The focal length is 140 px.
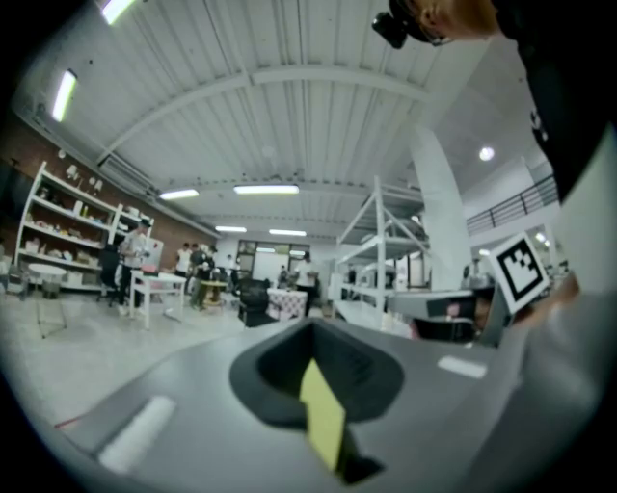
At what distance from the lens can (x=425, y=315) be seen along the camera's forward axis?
0.439ft

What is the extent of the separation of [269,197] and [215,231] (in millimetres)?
2849

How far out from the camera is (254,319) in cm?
172.7

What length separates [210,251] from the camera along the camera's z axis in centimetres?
296.4

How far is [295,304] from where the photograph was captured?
2270 millimetres

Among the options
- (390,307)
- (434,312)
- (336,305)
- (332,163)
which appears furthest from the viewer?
(336,305)

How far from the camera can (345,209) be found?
3570 mm

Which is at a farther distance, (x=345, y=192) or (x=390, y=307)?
(x=345, y=192)

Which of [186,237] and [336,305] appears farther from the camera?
[186,237]

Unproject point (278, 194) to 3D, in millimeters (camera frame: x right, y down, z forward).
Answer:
(-712, -1205, 3131)

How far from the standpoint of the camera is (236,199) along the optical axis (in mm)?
3430

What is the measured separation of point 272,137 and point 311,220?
2947 mm

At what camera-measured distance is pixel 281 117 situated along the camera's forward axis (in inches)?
54.57

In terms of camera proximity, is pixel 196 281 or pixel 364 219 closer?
pixel 364 219

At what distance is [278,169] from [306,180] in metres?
0.55

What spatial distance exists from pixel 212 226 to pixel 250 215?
164.1cm

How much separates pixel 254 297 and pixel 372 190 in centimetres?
280.2

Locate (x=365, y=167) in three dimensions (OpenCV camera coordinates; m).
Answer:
(0.904, -1.297, 2.087)

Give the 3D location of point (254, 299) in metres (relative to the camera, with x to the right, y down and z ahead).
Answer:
(-0.787, 0.761, 1.955)

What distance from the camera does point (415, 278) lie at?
5.65 metres

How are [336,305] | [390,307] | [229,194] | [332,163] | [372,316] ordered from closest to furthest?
[390,307], [372,316], [332,163], [336,305], [229,194]

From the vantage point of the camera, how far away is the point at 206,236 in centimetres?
490.2

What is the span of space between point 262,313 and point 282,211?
2840 millimetres
